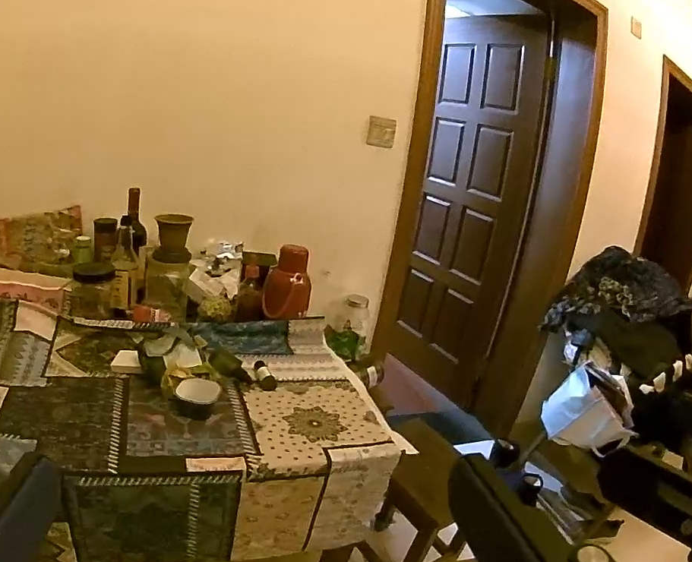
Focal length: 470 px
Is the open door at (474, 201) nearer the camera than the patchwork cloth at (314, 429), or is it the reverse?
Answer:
the patchwork cloth
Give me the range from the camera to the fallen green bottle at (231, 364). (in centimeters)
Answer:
approx. 79.2 cm
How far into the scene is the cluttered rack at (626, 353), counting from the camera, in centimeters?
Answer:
approx. 147.5 cm
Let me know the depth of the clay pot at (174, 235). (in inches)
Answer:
approx. 36.0 in
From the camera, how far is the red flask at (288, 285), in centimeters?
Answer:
approx. 97.6 cm
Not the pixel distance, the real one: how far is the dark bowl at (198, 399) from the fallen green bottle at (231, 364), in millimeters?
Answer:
approx. 129 mm
